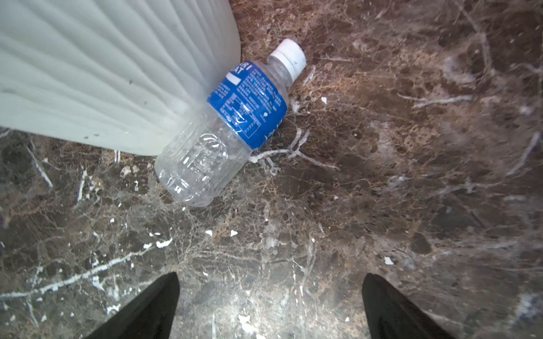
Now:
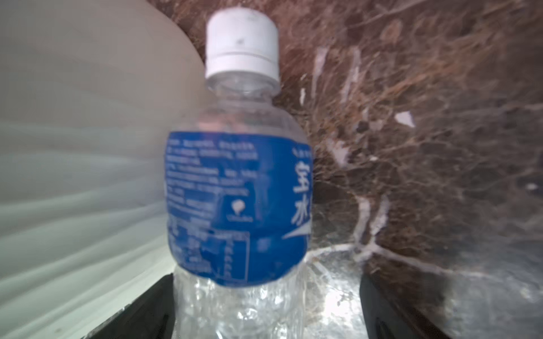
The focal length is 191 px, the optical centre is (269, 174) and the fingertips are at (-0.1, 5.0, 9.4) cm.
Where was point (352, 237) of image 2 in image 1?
[289, 146]
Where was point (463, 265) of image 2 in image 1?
[329, 163]
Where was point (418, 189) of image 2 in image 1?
[321, 129]
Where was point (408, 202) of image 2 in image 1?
[316, 133]
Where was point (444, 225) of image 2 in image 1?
[327, 145]
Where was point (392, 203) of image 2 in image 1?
[310, 133]
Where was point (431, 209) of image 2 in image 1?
[324, 138]
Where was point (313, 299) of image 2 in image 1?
[259, 178]
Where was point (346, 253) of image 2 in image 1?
[284, 154]
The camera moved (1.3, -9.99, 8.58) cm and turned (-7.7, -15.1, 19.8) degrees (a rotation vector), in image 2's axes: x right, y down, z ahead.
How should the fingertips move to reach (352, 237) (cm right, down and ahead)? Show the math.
In image 1: (289, 146)
Lens distortion: small
With the camera's turn undone = (289, 146) rotated by (7.7, 15.1, -19.8) degrees = (326, 102)
Parallax in y = 102 - 237 = -135 px
Pixels from centre = 102 - 174 = -72 px
Depth = (focal length × move down - pixels from centre × move ahead) / parallax = (191 × (-9.99) - (-72) × 8.58) / (-135) = (-1908.09 - (-617.76)) / (-135) = -1290.33 / (-135) = 9.6 cm
Right of the camera ≈ 4.2 cm
Down from the camera ≈ 2.9 cm
From the fingertips = (right, down, depth) - fingertips = (4.2, 2.9, 9.6) - (-0.1, 5.0, 9.4) = (4.3, -2.1, 0.2) cm
Between the fingers? no
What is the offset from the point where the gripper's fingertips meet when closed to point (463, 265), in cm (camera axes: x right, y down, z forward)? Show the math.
In image 1: (329, 163)
Lens distortion: small
With the camera's turn undone = (329, 163) rotated by (7.7, 15.1, -19.8) degrees = (379, 102)
Parallax in y = 102 - 265 = -163 px
Pixels from centre = 102 - 174 = -72 px
Depth = (focal length × move down - pixels from centre × move ahead) / parallax = (191 × (-9.99) - (-72) × 8.58) / (-163) = (-1908.09 - (-617.76)) / (-163) = -1290.33 / (-163) = 7.9 cm
Right of the camera ≈ 8.1 cm
Down from the camera ≈ 3.5 cm
From the fingertips = (right, down, depth) - fingertips = (8.1, 3.5, 7.9) - (-0.1, 5.0, 9.4) = (8.2, -1.5, -1.5) cm
Between the fingers? no
